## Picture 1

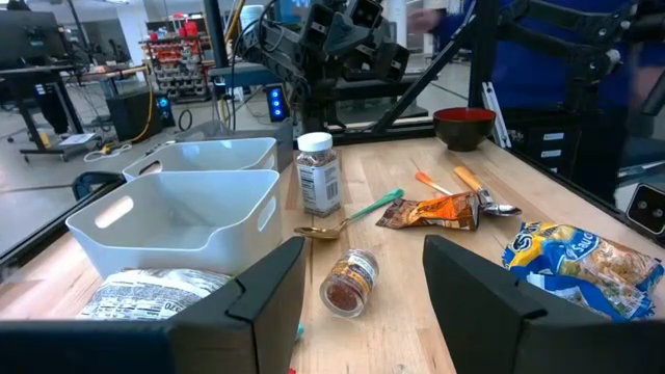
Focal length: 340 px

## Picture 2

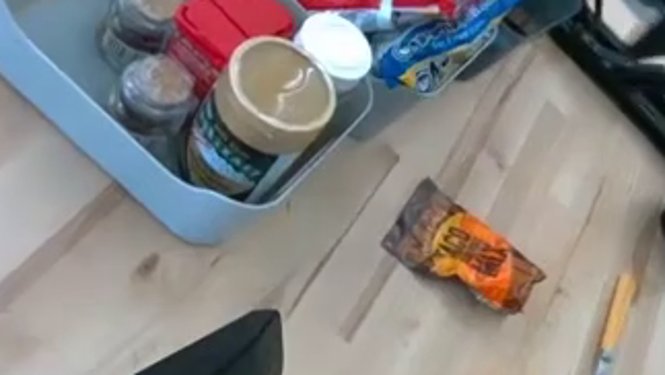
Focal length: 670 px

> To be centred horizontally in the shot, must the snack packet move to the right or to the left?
left
